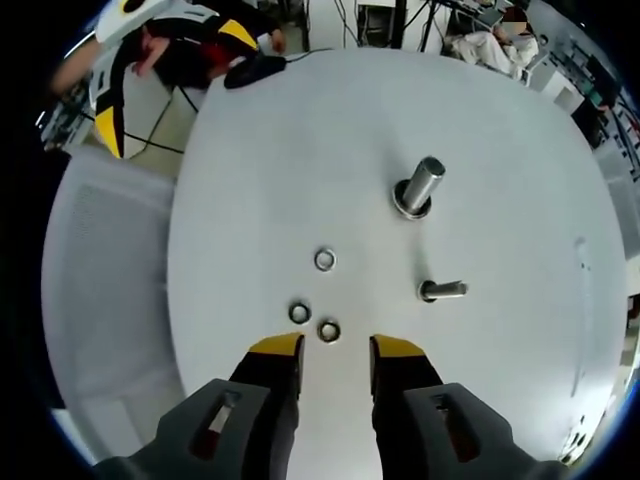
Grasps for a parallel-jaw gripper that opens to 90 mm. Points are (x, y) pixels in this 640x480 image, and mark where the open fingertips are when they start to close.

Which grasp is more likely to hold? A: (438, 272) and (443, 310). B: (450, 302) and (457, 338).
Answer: A

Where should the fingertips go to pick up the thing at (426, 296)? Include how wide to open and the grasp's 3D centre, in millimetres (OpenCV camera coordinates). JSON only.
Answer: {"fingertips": [[439, 271], [444, 310]], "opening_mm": 29, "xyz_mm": [83, 34, 135]}

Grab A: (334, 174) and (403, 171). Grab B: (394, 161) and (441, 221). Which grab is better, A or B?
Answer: B

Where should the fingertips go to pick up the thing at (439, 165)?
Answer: [[397, 174], [441, 204]]

